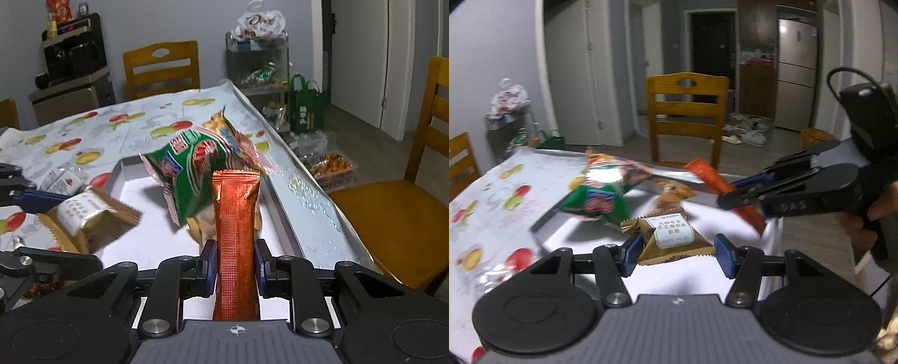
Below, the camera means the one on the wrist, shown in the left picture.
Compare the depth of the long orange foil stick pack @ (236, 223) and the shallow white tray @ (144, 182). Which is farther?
The shallow white tray.
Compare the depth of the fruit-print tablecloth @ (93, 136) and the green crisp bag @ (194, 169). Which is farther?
The fruit-print tablecloth.
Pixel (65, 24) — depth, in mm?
Around 1214 mm.
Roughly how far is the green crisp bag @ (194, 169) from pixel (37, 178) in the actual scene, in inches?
Around 15.3 in.
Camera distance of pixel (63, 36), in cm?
Around 119.5 cm.
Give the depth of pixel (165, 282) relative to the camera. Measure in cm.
Around 7.9 cm.
